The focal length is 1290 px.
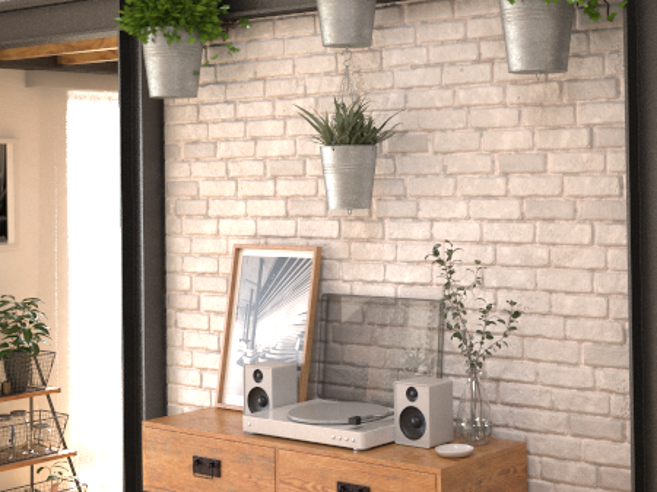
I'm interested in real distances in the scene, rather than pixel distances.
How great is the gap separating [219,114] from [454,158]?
1097 millimetres

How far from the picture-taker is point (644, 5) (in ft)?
11.7

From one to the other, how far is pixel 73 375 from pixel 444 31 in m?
3.75

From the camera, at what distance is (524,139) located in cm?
391

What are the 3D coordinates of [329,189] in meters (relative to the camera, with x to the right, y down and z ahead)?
(0.00, -0.18, 4.13)

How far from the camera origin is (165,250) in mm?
5075

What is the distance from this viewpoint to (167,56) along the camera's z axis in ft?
15.1

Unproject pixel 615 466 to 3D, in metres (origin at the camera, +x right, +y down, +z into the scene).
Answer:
(0.84, 0.64, 3.77)

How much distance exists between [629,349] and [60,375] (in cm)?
422

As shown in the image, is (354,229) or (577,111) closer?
(577,111)

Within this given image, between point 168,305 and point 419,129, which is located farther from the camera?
point 168,305

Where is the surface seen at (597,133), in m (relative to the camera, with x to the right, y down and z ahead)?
(0.79, -0.33, 3.74)

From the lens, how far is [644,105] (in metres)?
3.59

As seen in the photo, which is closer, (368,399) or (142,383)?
(368,399)

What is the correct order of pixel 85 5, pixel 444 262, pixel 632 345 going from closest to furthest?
1. pixel 632 345
2. pixel 444 262
3. pixel 85 5

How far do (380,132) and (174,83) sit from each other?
2.68ft

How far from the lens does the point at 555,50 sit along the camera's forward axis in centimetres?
358

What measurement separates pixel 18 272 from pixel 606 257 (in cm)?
402

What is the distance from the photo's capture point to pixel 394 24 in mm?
4236

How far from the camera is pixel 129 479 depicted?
16.9ft

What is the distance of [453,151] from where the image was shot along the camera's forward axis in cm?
410

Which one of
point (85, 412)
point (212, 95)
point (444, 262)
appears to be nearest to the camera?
point (444, 262)

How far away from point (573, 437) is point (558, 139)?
0.89m
